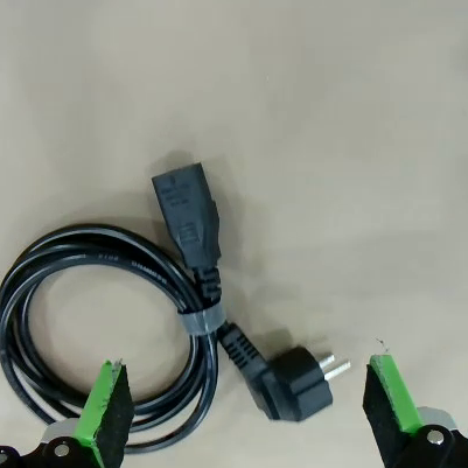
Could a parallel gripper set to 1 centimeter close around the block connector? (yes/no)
no

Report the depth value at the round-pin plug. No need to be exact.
Its depth is about 20 centimeters.

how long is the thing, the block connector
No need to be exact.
It measures roughly 6 centimeters.

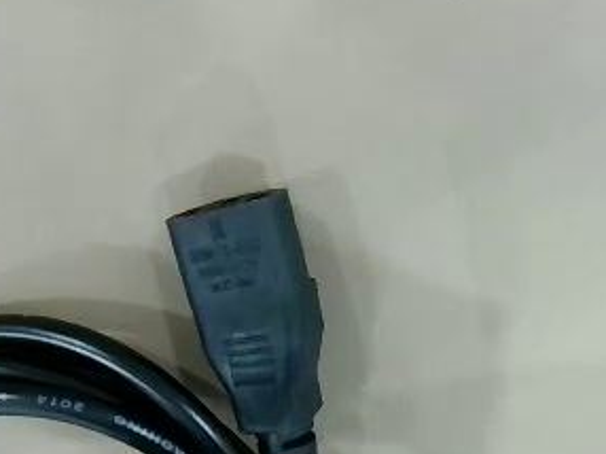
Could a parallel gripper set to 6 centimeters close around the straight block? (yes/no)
yes

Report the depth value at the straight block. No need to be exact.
Its depth is about 14 centimeters.

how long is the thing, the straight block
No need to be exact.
It measures roughly 5 centimeters.

